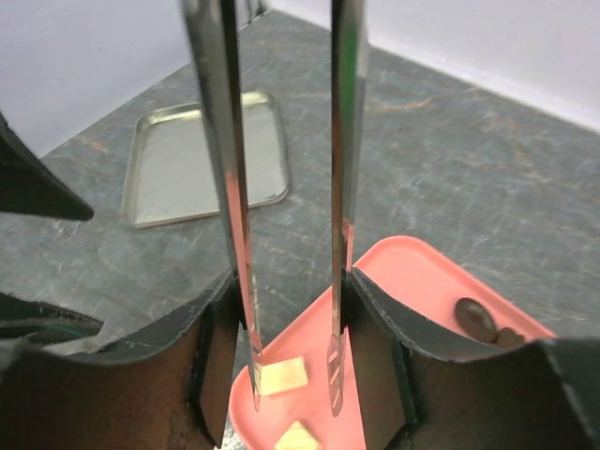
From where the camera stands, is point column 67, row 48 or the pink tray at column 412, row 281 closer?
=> the pink tray at column 412, row 281
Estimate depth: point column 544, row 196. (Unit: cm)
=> 36.2 cm
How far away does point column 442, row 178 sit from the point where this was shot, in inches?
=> 15.3 in
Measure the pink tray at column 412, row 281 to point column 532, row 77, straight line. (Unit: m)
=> 0.311 m
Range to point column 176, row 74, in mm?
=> 550 mm
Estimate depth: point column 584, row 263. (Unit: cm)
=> 31.9 cm
